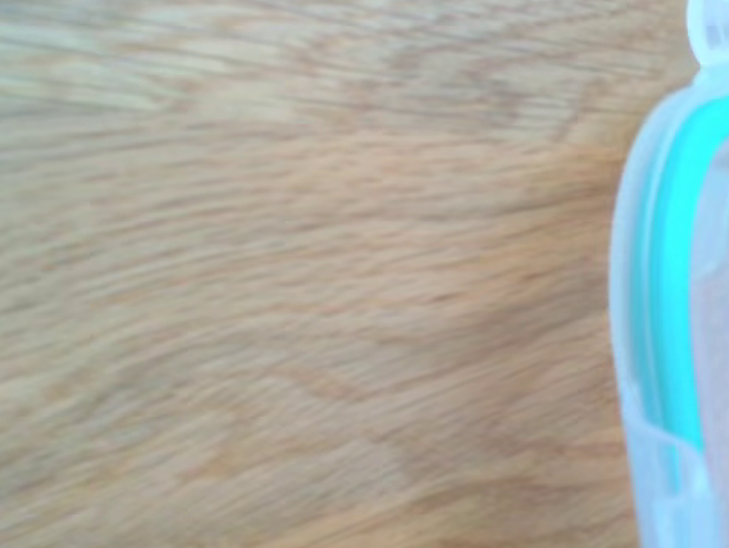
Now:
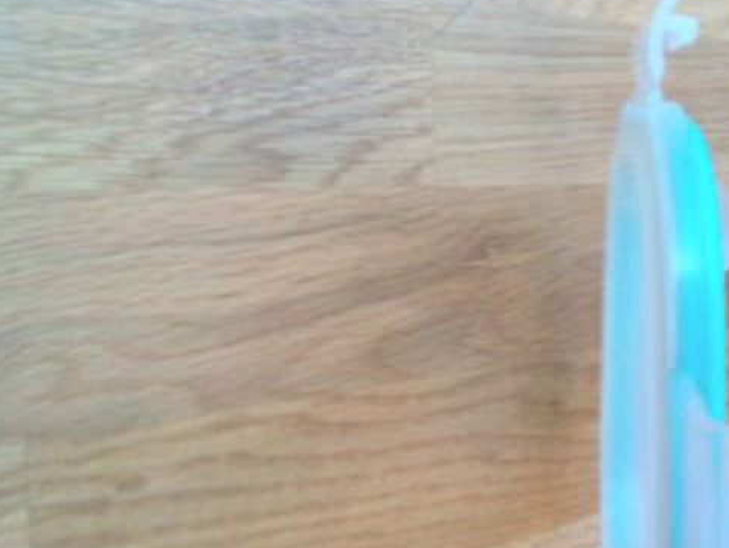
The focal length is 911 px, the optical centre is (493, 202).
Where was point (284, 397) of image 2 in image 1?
[503, 449]
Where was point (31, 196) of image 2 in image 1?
[201, 128]
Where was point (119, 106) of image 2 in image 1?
out of view
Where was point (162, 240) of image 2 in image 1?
[371, 211]
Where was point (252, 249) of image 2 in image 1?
[475, 230]
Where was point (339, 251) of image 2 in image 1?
[567, 236]
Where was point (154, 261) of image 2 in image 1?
[361, 244]
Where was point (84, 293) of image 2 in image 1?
[269, 294]
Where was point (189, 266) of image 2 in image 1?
[403, 253]
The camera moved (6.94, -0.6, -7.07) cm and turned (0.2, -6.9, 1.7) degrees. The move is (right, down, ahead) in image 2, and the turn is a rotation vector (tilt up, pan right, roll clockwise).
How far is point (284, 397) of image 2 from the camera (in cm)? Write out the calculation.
Match in image 1: (503, 449)
Lens distortion: small
Corrected for the turn = (503, 449) rotated by (-0.2, 6.9, -1.7) degrees = (621, 453)
Parallax in x = 621 - 284 = 337 px
Pixels from centre = 621 - 493 = 128 px
Depth = (focal length * move right - pixels from centre * move ahead) / parallax = (911 * 6.94 - 128 * (-7.07)) / 337 = (6322.34 - (-904.96)) / 337 = 7227.3 / 337 = 21.4 cm
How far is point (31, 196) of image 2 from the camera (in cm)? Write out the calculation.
Match in image 1: (201, 128)
Lens distortion: small
Corrected for the turn = (201, 128) rotated by (-0.2, 6.9, -1.7) degrees = (316, 140)
Parallax in x = 316 - 31 = 285 px
Pixels from centre = 316 - 493 = -177 px
Depth = (focal length * move right - pixels from centre * move ahead) / parallax = (911 * 6.94 - (-177) * (-7.07)) / 285 = (6322.34 - 1251.39) / 285 = 5070.95 / 285 = 17.8 cm
